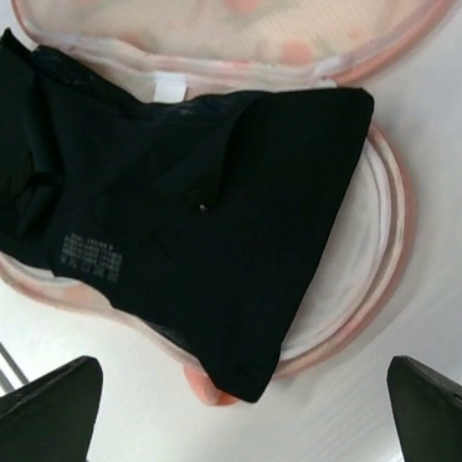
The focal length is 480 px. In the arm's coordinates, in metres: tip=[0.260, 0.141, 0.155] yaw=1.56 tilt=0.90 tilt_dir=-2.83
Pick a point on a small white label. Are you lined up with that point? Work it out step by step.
Small white label: pixel (169, 90)
Where the gripper would land if lowered vertically: (331, 328)
Gap right in the picture ≈ -0.101 m
Gap up in the picture ≈ 0.142 m
Picture right, in the arm's axes = (cos(yaw), sin(yaw)) = (cos(1.56), sin(1.56)) = (0.011, 1.000)
Picture up, in the arm's axes = (-sin(yaw), cos(yaw)) = (-1.000, 0.011)
Move = gap right * picture right + gap up * picture up = -0.101 * (0.011, 1.000) + 0.142 * (-1.000, 0.011) = (-0.143, -0.099) m
New position = tip + move = (0.260, 0.141) + (-0.143, -0.099) = (0.117, 0.042) m
Length of the move = sqrt((-0.143)^2 + (-0.099)^2) = 0.174 m
Lined up (within 0.02 m)? 0.174 >= 0.02, so no
